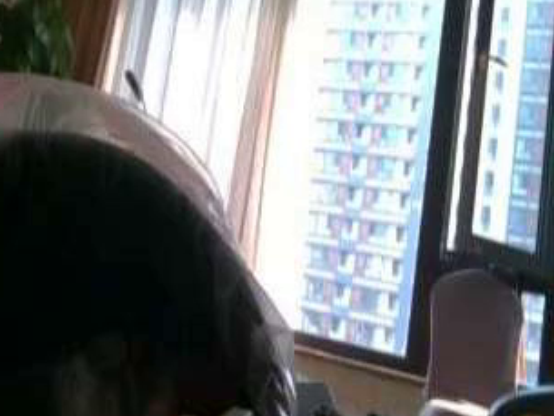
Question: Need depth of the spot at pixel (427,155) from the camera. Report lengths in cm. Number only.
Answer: 311.5

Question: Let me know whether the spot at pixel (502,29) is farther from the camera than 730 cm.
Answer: Nope.

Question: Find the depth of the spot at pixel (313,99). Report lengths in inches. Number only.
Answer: 131.2

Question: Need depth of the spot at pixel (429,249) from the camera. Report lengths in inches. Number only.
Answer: 119.3

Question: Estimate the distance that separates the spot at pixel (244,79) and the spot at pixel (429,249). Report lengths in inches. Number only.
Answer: 46.8

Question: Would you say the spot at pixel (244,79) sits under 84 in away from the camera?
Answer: Nope.

